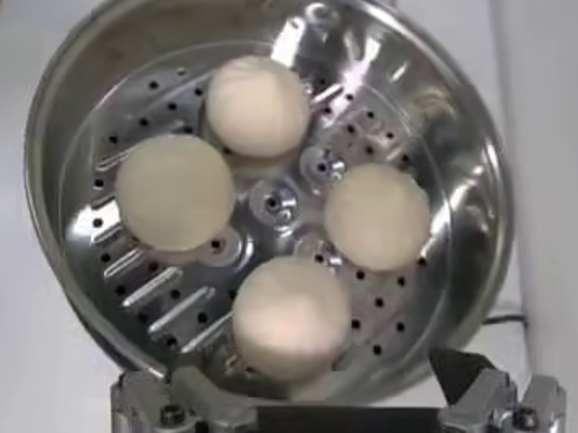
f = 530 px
distance from camera to the baozi at column 292, row 310 = 313 mm
the steamer at column 90, row 93 camera distance = 366 mm
depth at the spot at column 225, row 202 = 350 mm
measured depth of the spot at column 461, row 15 = 743 mm
camera range to the spot at column 54, row 240 = 276 mm
